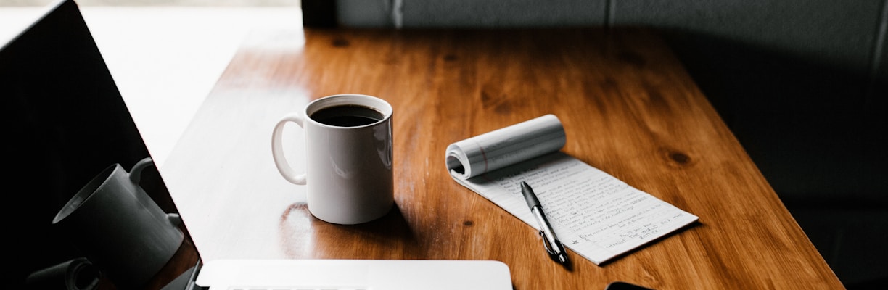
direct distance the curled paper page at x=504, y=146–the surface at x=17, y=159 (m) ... 0.500
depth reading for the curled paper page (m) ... 1.041
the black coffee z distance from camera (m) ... 0.925
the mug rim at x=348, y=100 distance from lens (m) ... 0.932
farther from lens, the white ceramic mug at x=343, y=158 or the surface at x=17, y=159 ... white ceramic mug at x=343, y=158
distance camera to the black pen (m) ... 0.919
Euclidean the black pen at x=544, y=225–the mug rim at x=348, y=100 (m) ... 0.211
